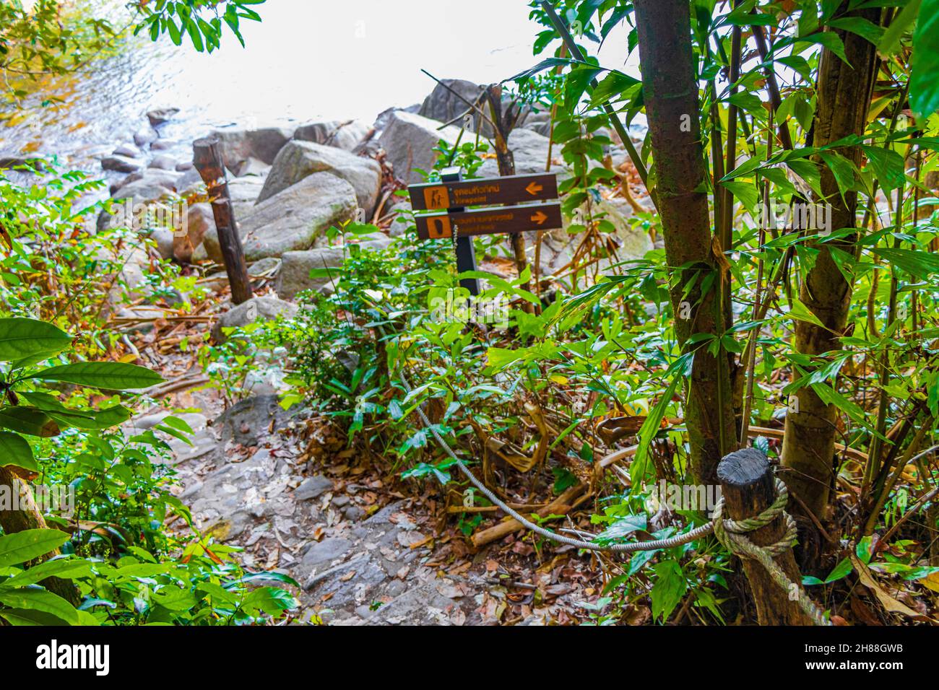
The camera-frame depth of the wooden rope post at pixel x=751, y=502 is 1.60 m.
